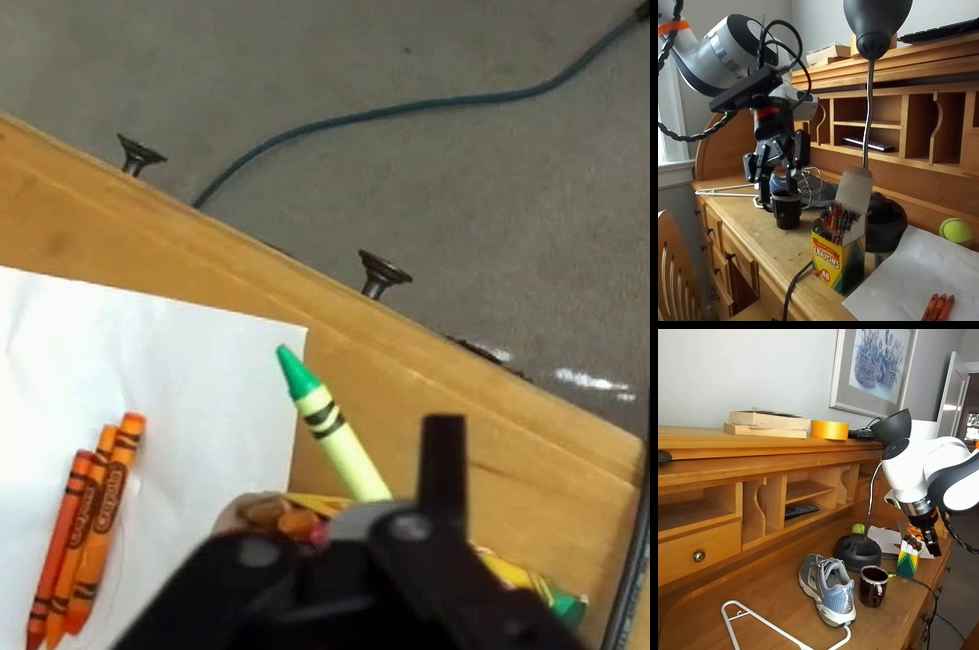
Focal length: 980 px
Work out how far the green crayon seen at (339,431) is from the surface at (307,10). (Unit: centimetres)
126
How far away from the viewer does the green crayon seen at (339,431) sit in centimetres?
23
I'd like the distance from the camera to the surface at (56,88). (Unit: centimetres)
161
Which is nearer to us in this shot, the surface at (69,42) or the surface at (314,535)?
surface at (314,535)
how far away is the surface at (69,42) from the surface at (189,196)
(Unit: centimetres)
39
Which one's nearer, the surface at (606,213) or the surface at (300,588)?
surface at (300,588)
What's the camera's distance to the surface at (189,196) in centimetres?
142
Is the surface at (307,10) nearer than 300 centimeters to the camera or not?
yes
